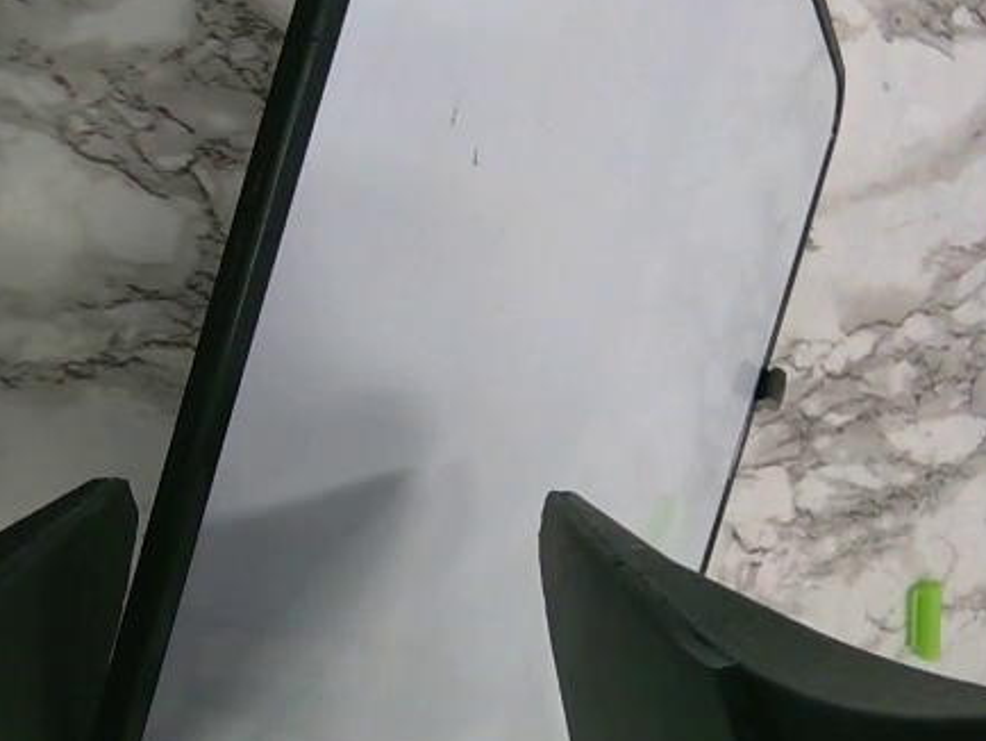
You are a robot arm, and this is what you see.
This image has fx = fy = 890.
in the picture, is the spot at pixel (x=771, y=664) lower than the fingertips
Yes.
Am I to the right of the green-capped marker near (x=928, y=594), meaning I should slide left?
No.
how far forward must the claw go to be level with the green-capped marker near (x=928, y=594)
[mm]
134 mm.
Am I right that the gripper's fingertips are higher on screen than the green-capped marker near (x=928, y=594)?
Yes.
